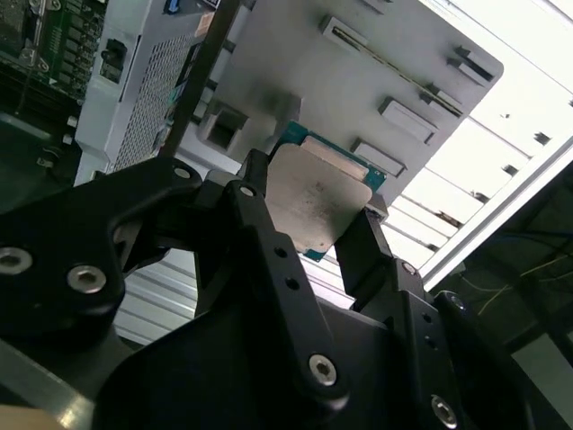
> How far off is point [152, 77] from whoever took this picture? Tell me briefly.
21.7 cm or so.
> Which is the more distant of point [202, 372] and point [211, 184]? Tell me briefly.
Point [211, 184] is further.
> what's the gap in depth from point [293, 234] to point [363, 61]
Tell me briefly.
It's 16.3 cm deeper.
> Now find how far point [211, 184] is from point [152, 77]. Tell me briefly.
Roughly 13.9 cm.
